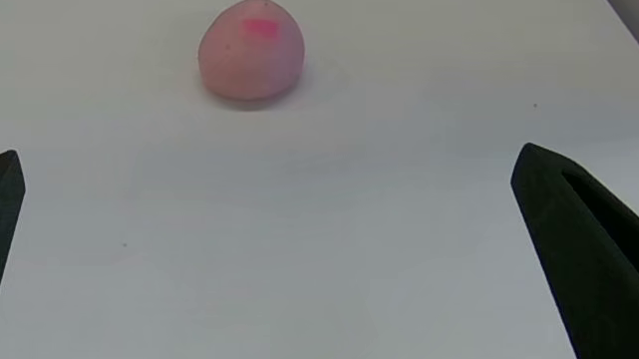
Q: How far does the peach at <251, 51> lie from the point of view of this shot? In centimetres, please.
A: Around 36.0 centimetres.
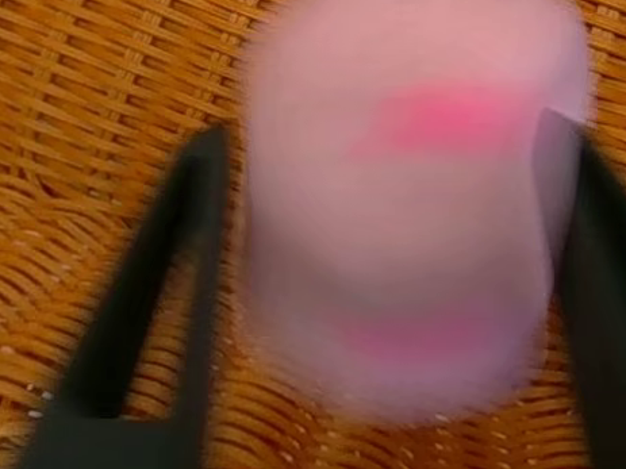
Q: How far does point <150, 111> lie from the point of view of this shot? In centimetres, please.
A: Around 25.8 centimetres.
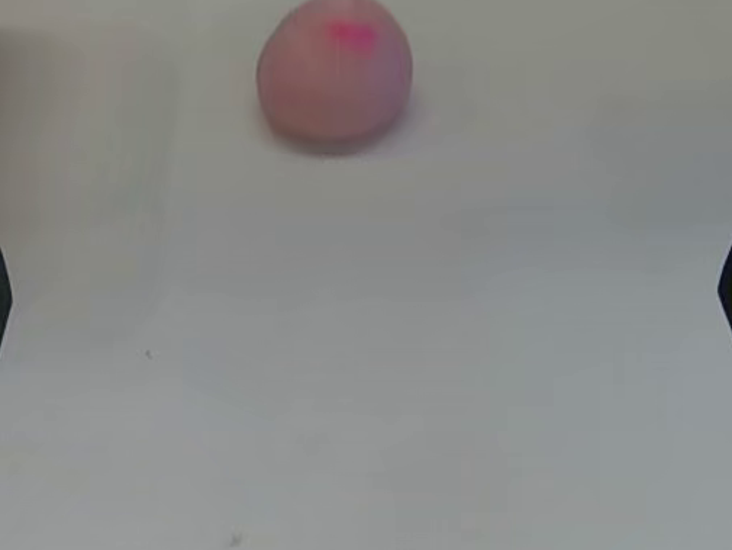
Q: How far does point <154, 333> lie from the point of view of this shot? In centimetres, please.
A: Around 31.6 centimetres.
